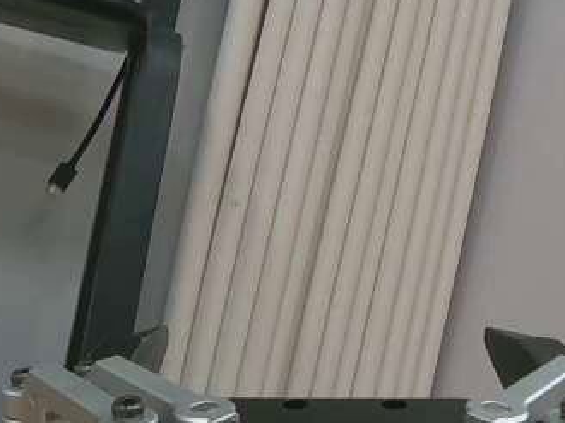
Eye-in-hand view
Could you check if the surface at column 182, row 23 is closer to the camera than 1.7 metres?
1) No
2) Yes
2

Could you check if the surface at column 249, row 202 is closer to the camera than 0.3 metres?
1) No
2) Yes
1

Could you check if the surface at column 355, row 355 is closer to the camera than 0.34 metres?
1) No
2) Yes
1

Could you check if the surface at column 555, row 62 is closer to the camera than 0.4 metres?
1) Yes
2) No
2

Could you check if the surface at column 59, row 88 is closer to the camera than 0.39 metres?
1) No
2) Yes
1

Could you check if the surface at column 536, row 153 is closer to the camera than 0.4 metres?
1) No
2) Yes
1

